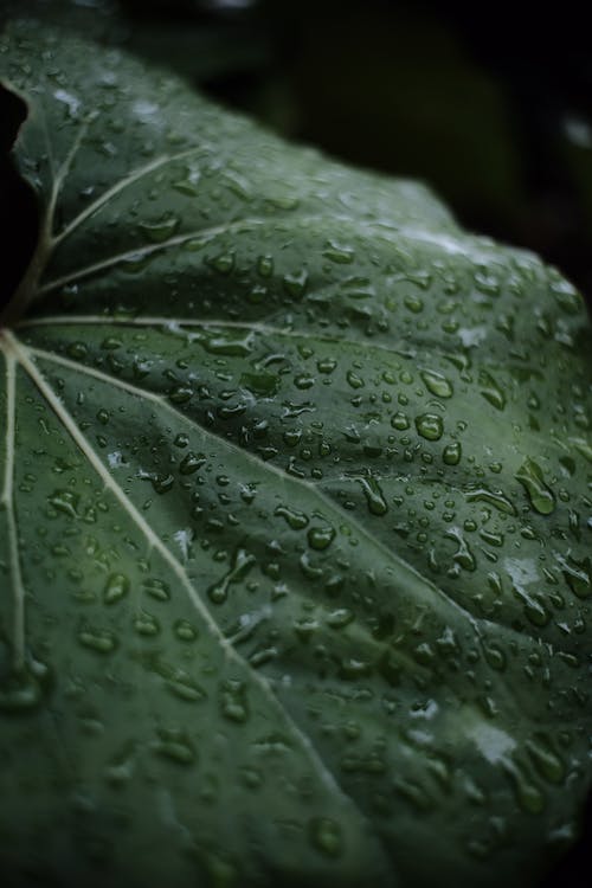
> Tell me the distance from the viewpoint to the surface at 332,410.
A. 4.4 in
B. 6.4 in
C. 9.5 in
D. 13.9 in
C
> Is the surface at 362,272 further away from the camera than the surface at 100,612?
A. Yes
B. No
A
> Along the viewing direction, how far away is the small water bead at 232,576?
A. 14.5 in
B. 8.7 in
B
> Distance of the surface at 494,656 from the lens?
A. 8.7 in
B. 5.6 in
A
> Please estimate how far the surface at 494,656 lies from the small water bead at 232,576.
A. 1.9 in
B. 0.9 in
A
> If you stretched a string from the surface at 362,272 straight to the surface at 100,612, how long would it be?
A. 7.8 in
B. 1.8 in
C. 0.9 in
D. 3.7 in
D
